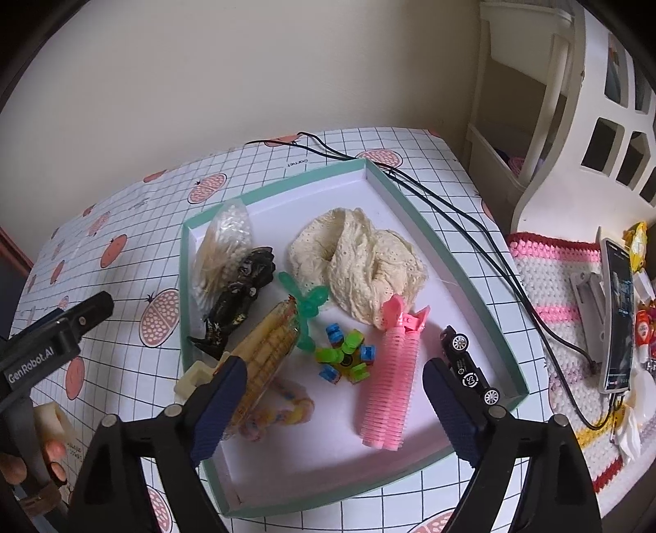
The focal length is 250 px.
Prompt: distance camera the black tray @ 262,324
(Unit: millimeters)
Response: Not found

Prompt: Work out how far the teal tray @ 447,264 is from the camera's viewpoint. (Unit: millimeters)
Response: 199 mm

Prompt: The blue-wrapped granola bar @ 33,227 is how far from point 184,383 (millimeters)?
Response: Not in view

